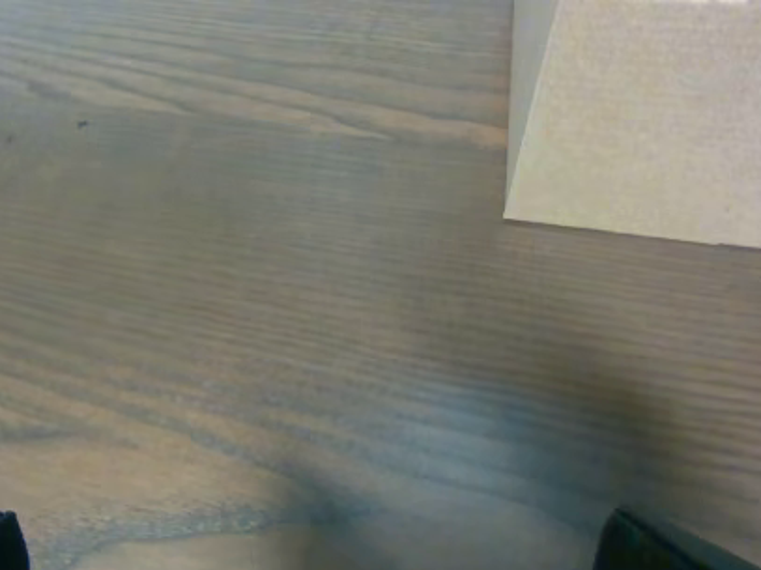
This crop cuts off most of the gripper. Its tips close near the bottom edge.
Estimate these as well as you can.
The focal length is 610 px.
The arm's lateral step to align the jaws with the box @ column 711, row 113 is 5.3 in to the right.
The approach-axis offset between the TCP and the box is 5.6 in.
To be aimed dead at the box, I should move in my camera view up.
